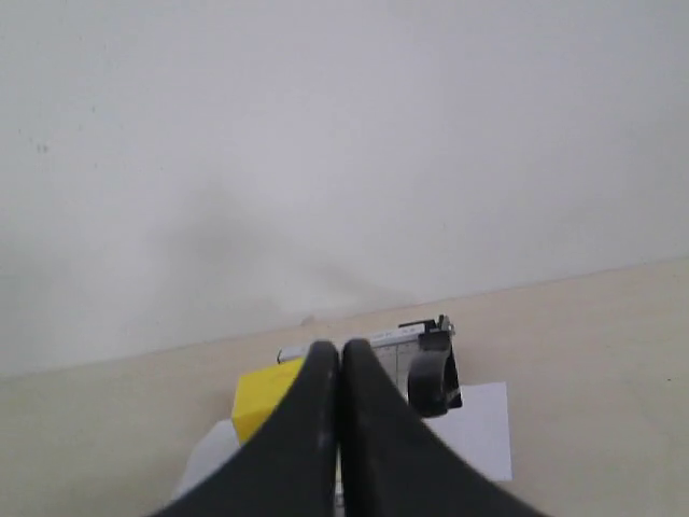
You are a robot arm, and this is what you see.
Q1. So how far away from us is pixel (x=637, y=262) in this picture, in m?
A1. Pixel (x=637, y=262) sits about 0.637 m away.

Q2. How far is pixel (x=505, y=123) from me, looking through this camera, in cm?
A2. About 60.6 cm.

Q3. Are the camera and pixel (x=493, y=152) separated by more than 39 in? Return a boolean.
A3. False

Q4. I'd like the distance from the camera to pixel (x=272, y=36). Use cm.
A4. Around 61.2 cm.

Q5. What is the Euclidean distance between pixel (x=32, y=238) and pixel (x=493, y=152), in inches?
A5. Straight line: 25.3 in.

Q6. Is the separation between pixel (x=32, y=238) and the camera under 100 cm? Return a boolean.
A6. True

